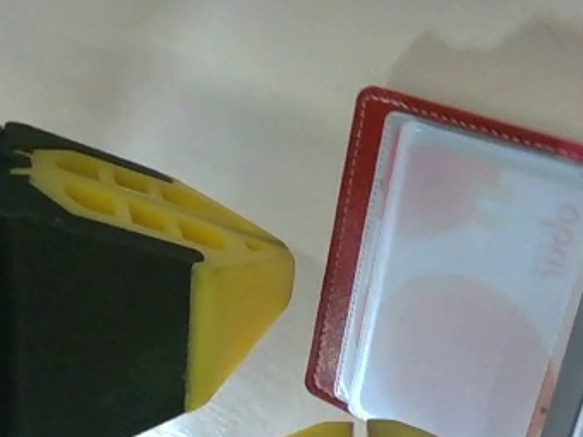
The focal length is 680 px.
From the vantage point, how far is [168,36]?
0.788 ft

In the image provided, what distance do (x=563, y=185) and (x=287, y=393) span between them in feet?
0.419

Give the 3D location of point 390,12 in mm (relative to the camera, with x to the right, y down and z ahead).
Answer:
(27, -57, 185)

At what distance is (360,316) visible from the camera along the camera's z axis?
20.3cm

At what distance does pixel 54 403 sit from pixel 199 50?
5.41 inches

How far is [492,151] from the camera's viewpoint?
165 millimetres

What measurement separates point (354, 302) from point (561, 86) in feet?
0.284

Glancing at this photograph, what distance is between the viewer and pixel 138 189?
6.33 inches

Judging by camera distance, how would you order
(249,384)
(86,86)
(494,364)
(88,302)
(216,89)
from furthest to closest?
1. (86,86)
2. (249,384)
3. (216,89)
4. (494,364)
5. (88,302)

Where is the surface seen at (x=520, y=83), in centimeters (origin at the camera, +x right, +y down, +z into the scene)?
(5.8, -3.4, 16.6)

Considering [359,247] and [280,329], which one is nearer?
[359,247]

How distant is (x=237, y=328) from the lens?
0.144 metres

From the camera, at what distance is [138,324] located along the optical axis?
0.130 meters

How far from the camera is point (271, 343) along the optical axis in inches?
9.45

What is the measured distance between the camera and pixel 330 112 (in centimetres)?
20.4

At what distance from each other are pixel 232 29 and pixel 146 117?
0.178ft

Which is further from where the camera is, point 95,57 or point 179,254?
point 95,57

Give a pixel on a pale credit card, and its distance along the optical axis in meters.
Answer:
(480, 292), 0.174 meters
